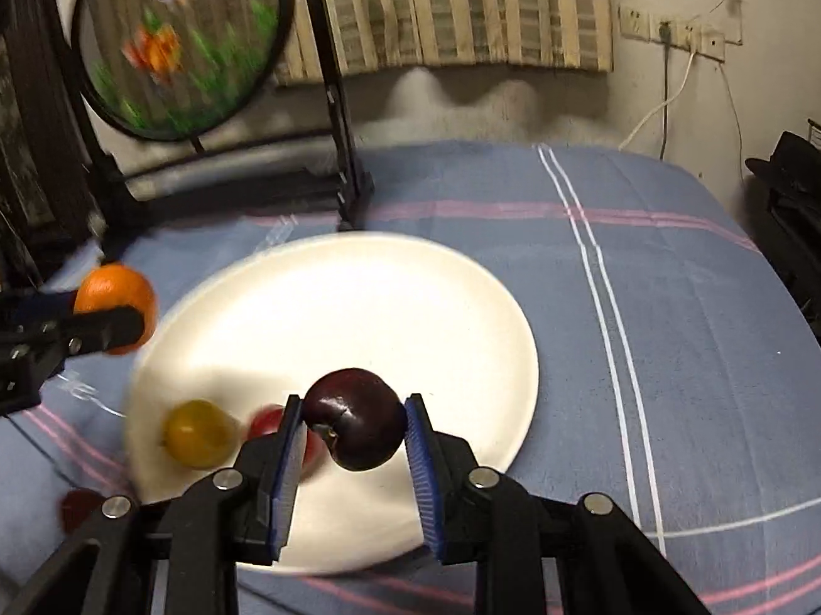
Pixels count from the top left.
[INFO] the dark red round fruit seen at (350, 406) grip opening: 0.026 m
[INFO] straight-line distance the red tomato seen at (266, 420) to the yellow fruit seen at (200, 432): 0.042 m
